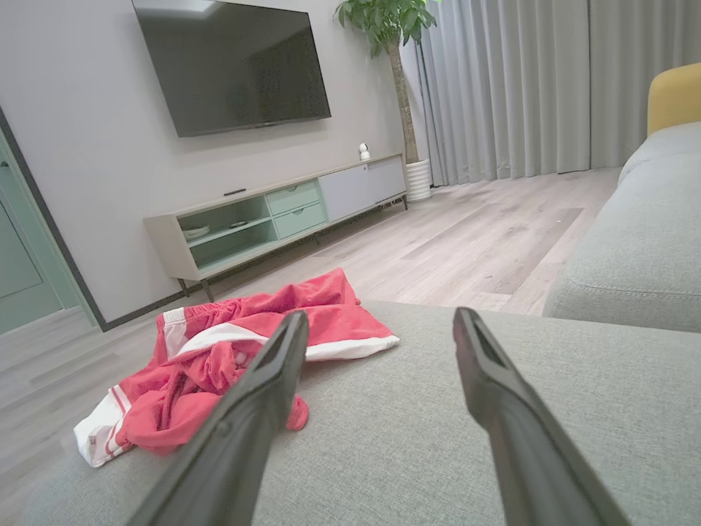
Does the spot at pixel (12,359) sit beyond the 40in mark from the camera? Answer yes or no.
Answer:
yes
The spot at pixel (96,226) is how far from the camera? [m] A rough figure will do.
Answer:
1.94m
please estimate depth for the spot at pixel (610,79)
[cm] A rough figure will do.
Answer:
289cm
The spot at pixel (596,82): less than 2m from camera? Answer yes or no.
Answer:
no
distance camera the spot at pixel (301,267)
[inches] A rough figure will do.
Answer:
89in
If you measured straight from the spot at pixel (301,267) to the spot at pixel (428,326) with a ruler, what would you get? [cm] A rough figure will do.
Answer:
185cm
